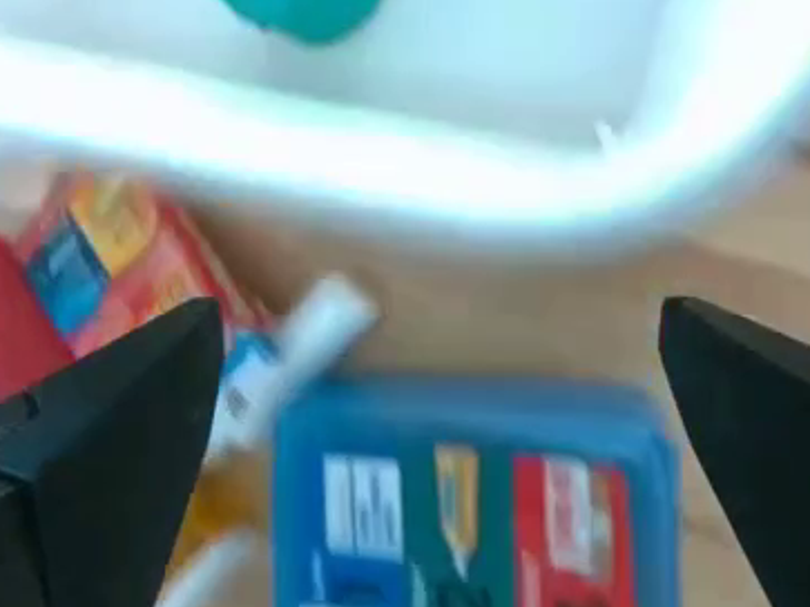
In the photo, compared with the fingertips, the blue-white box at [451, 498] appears lower.
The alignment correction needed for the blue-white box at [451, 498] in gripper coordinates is 0.3 inches to the right and 4.5 inches down.
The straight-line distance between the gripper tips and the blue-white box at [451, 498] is 5.8 inches.
